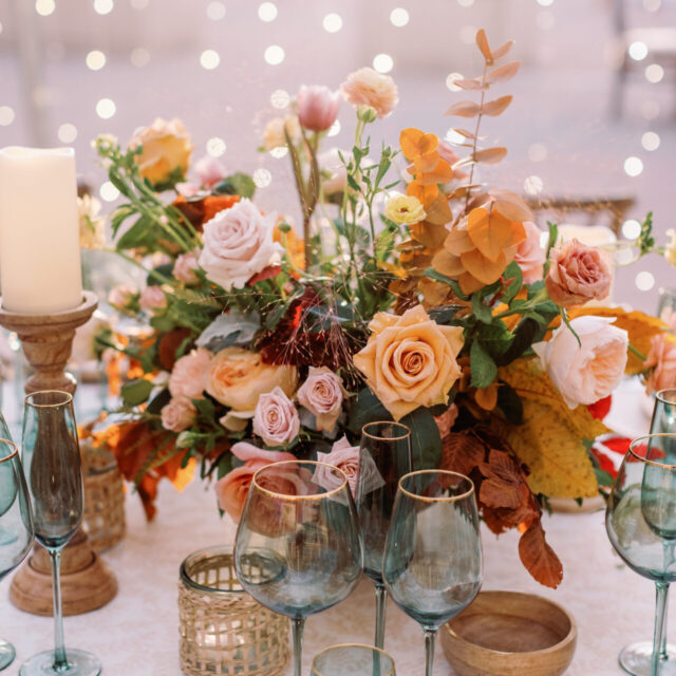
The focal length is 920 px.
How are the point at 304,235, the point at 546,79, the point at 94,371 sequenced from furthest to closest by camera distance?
the point at 546,79 → the point at 94,371 → the point at 304,235

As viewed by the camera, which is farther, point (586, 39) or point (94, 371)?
point (586, 39)

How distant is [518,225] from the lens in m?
0.92

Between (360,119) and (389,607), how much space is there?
1.76ft

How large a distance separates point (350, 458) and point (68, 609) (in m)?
0.37

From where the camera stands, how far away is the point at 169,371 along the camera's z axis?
117cm

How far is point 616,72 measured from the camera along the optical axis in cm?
629

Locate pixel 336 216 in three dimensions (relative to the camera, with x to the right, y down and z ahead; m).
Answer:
(0.00, -0.17, 1.24)

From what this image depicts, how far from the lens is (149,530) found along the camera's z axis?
118cm

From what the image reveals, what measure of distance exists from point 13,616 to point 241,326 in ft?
1.32

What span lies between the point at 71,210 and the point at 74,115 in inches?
160

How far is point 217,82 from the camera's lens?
4.12ft

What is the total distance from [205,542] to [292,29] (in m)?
3.99

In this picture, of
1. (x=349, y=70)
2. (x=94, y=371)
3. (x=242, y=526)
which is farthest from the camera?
(x=349, y=70)

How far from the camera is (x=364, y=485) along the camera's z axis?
0.80 metres

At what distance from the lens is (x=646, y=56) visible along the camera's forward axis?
225 inches

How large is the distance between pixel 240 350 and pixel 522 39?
538 cm

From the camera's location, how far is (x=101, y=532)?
3.69 ft

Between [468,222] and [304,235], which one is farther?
[304,235]

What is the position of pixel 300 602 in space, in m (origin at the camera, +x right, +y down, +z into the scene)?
(-0.03, 0.21, 0.72)

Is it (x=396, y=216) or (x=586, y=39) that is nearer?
(x=396, y=216)

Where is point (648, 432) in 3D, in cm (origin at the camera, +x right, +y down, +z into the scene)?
(42, 13, 125)

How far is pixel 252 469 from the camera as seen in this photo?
3.12ft
